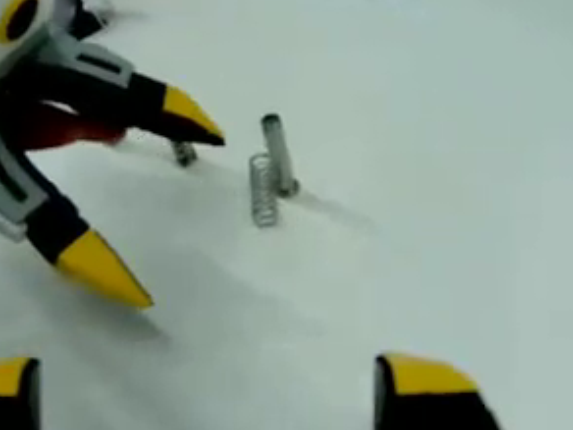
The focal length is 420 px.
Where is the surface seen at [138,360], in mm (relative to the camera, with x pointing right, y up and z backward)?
(-77, -81, -205)

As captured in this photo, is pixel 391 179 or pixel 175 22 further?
pixel 175 22

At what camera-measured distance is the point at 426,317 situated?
0.198m

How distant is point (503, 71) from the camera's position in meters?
0.311

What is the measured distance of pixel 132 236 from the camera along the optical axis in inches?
10.41

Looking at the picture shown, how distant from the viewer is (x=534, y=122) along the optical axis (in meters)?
0.267

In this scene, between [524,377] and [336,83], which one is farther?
[336,83]

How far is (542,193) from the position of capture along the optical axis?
0.751 ft

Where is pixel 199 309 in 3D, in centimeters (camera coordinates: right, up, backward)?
(-4.7, -5.3, -22.2)

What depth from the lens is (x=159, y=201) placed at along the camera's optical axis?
282 mm

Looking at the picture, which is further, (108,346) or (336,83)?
(336,83)

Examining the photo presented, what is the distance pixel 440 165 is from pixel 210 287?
16.4cm

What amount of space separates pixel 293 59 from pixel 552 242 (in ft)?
0.915

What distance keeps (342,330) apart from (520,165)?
0.533 ft

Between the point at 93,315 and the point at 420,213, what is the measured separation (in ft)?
0.676

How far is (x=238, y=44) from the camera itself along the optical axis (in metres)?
0.417

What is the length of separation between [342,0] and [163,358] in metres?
0.433

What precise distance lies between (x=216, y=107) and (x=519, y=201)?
0.253 meters

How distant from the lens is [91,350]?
21.1 cm

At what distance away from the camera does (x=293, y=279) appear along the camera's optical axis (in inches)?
8.87

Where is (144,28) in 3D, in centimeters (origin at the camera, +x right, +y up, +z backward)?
(-19.3, 26.0, -50.8)

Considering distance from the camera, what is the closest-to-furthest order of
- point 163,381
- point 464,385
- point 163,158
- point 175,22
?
point 464,385, point 163,381, point 163,158, point 175,22

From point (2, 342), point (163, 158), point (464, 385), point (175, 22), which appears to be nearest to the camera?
point (464, 385)
